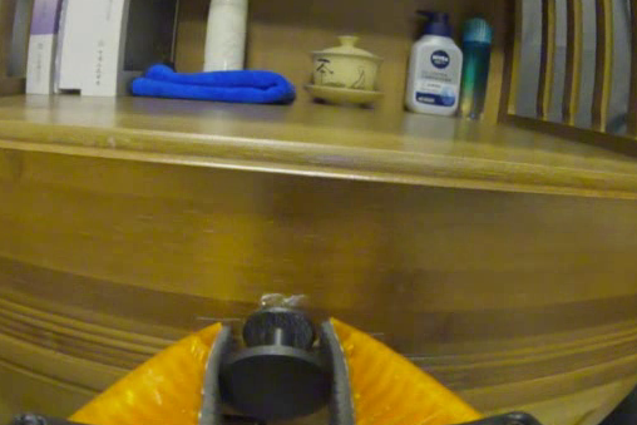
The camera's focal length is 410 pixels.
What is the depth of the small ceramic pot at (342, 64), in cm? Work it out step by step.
Actual size ≈ 6.7 cm
Edges: (312, 57), (378, 65)
Apparent size = √((378 − 312)² + (65 − 57)²) = 66 px
Distance = focal length × actual size / apparent size = 410 × 6.7 / 66 = 41.6 cm
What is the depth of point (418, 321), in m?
0.14
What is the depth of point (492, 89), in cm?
44.8
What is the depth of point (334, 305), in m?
0.14
